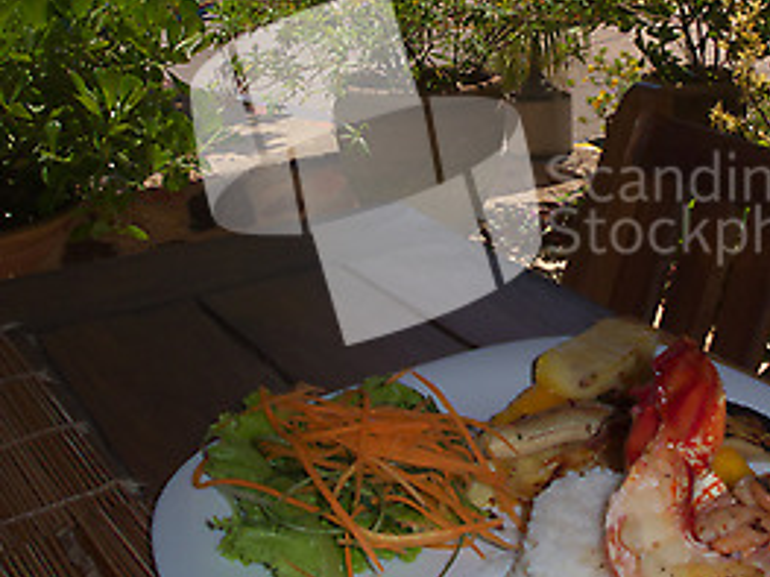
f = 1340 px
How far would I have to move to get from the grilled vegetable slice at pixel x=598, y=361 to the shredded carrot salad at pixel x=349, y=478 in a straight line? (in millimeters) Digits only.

124

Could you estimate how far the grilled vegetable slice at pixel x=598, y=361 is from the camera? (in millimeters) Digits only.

609

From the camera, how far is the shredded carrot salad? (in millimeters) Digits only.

558

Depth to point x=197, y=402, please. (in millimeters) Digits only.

693

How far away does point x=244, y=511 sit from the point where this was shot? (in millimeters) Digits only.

550

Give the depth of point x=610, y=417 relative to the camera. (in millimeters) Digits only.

583

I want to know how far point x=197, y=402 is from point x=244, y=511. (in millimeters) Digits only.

155

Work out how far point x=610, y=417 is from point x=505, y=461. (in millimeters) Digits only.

49

